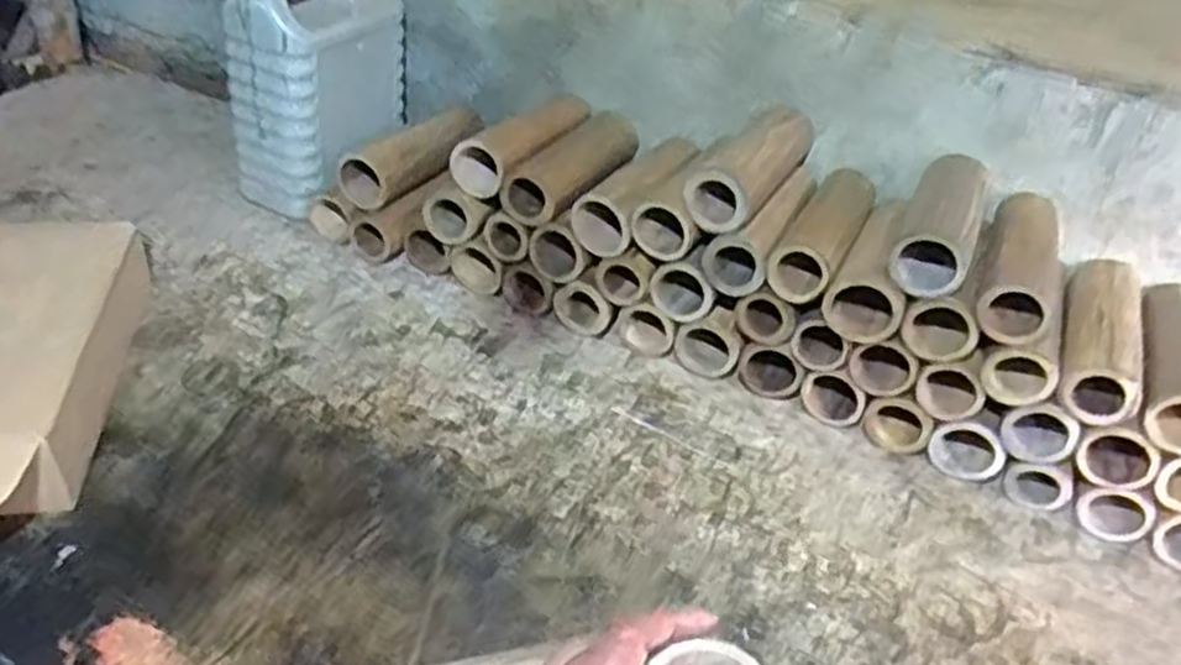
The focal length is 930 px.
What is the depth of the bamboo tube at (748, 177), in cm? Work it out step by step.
Edges: (798, 110), (695, 224)
Actual size ≈ 13.4 cm
Size in the image = √((798 − 695)² + (224 − 110)²) = 154 px
Distance from the camera = focal length × actual size ÷ size in the image = 930 × 13.4 ÷ 154 = 80.9 cm
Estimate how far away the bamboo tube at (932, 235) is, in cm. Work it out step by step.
Edges: (966, 155), (917, 297)
Actual size ≈ 12.2 cm
Size in the image = √((966 − 917)² + (297 − 155)²) = 150 px
Distance from the camera = focal length × actual size ÷ size in the image = 930 × 12.2 ÷ 150 = 75.6 cm
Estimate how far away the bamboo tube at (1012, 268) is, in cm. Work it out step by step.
Edges: (1035, 193), (1008, 345)
Actual size ≈ 12.4 cm
Size in the image = √((1035 − 1008)² + (345 − 193)²) = 154 px
Distance from the camera = focal length × actual size ÷ size in the image = 930 × 12.4 ÷ 154 = 74.9 cm
